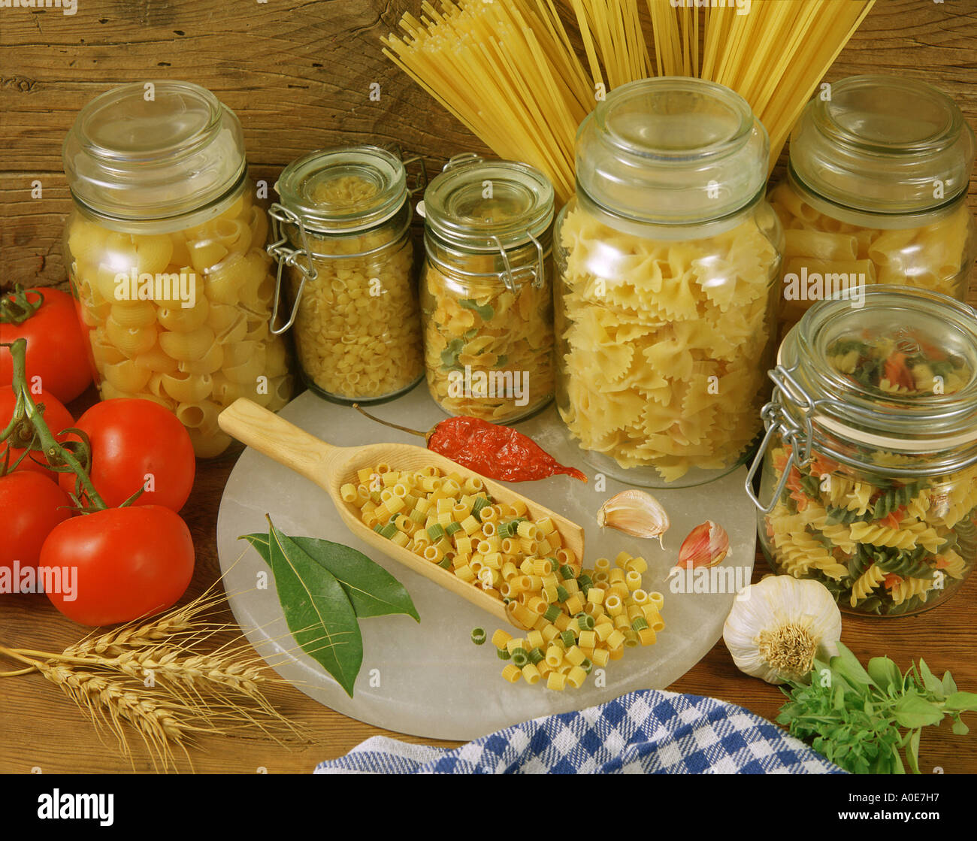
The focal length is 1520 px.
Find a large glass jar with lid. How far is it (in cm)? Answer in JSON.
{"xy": [665, 282], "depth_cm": 70.6}
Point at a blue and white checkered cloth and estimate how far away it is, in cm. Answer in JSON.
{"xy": [609, 744], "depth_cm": 66.9}
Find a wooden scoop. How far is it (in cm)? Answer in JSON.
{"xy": [370, 456], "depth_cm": 77.5}
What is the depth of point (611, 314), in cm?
72.7
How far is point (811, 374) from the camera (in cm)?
67.9
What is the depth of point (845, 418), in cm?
66.6
